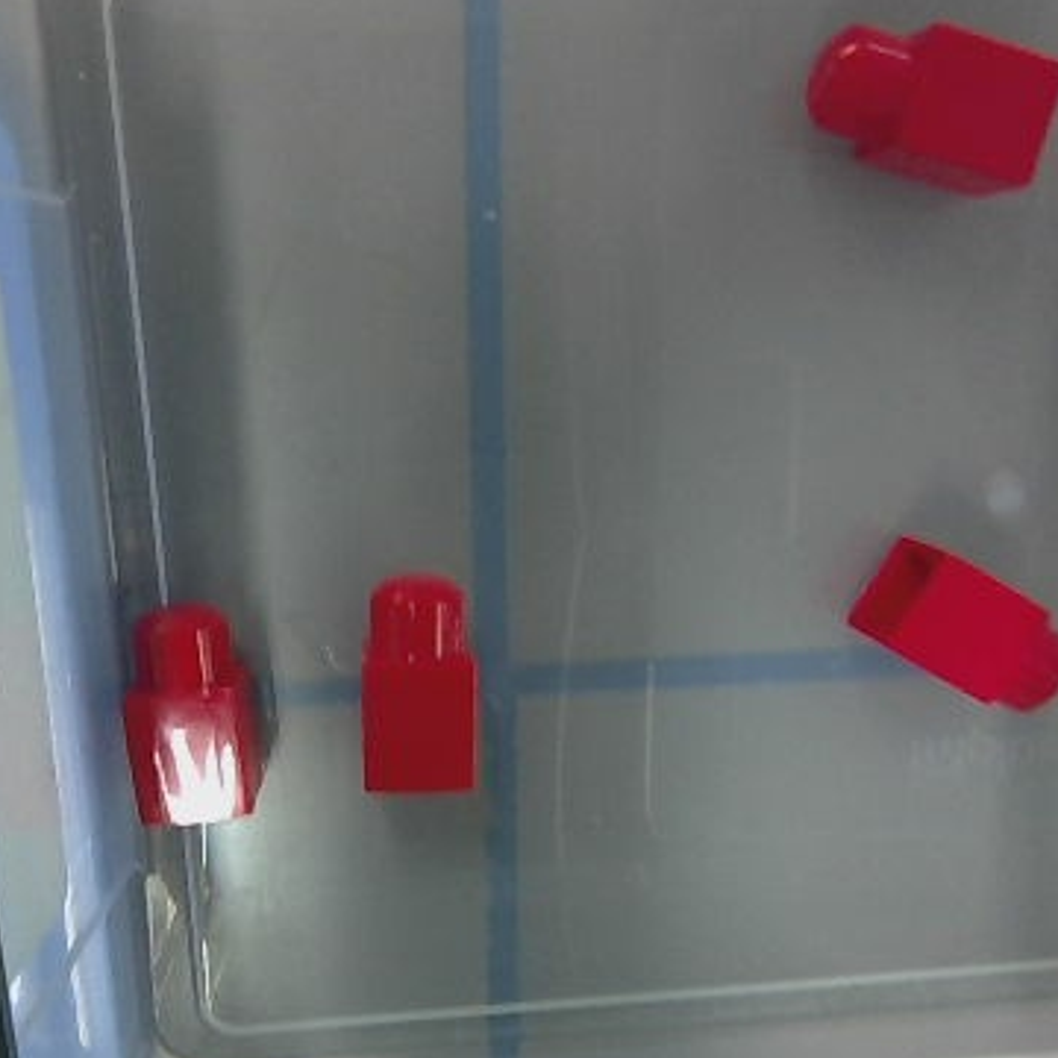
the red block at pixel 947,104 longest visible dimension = 2.3 inches
